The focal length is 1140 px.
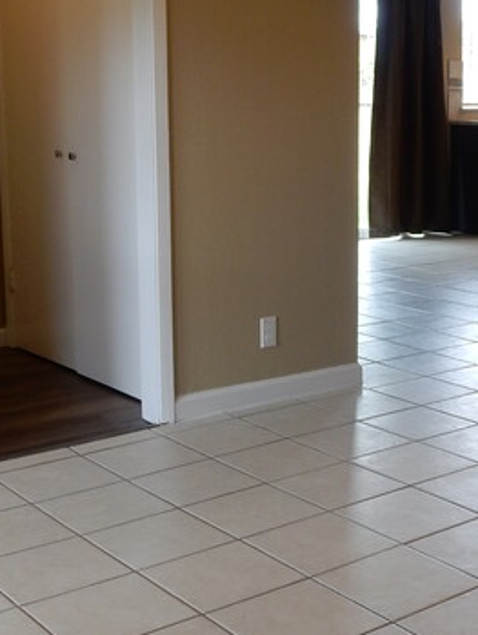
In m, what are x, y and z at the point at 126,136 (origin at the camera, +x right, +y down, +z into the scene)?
(-0.42, -0.68, 4.34)

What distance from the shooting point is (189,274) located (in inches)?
167

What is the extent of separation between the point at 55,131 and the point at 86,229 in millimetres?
475

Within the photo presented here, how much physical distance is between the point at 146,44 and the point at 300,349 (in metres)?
1.36

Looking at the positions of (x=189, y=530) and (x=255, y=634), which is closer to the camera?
(x=255, y=634)

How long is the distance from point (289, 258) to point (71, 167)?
3.34ft

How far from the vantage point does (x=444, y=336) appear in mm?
5695

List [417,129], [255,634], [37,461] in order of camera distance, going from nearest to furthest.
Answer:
1. [255,634]
2. [37,461]
3. [417,129]

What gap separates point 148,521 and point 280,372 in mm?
1297

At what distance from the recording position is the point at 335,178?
14.9 ft

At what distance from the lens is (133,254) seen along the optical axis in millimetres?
4396

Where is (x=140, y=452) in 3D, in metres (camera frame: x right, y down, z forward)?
(-0.33, 0.46, 3.99)

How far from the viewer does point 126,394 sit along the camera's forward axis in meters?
4.65

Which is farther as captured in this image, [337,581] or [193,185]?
[193,185]

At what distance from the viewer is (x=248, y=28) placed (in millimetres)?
4202

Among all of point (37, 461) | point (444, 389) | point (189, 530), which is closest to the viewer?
point (189, 530)

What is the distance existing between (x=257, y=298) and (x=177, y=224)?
1.55ft

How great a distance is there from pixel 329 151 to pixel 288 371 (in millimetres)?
893

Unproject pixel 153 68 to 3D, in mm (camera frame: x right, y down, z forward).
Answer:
(-295, -872, 3992)

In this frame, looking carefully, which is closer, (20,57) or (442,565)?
(442,565)

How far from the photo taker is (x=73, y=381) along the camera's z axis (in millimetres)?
4899

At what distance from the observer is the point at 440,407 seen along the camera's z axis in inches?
175

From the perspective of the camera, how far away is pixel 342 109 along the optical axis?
4511mm
